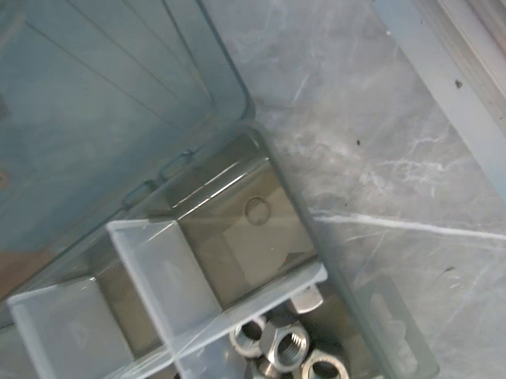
Operator: What's the grasp width for the silver nut at [283, 344]? Reply in plain English.
Robot: Looks like 2.6cm.
Operator: Compute the depth of the silver nut at [283, 344] in camera coordinates. Reply in plain English.
Robot: Roughly 15.9cm from the viewpoint.
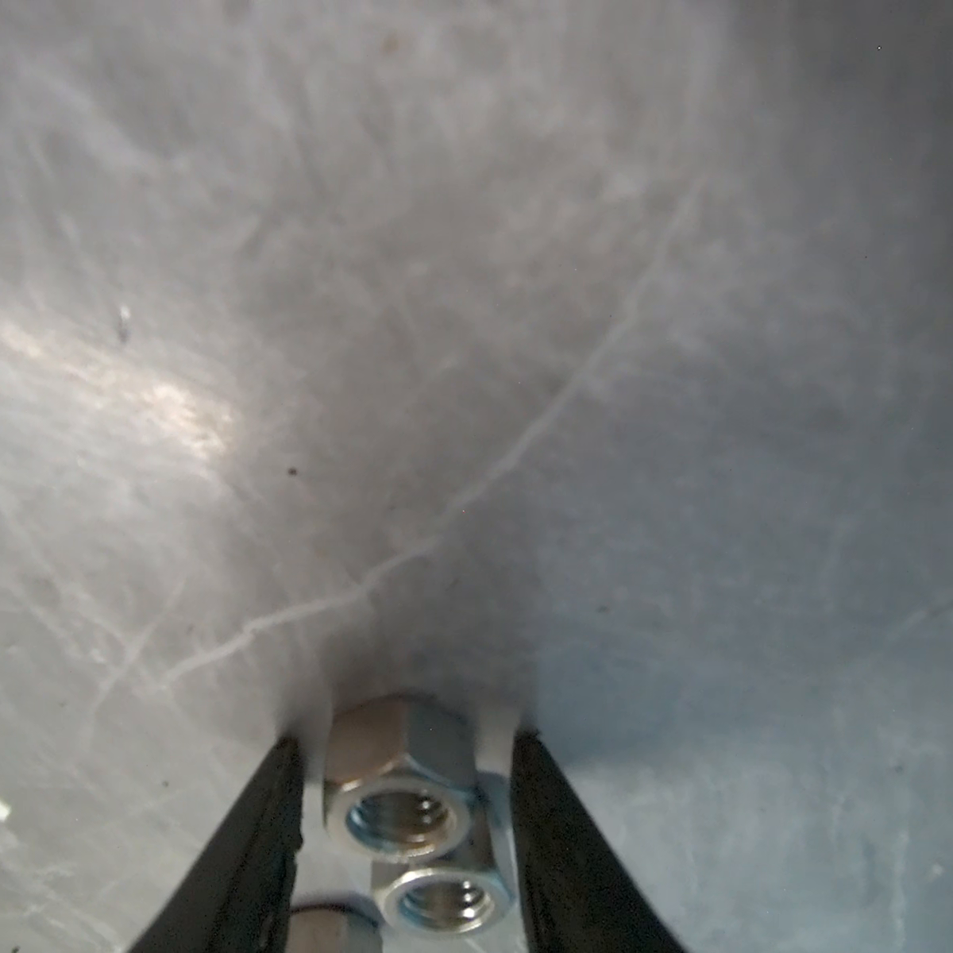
Operator: Compute the depth of the silver nut at [400, 762] in camera coordinates. Reply in plain English.
Robot: Roughly 8.0cm from the viewpoint.
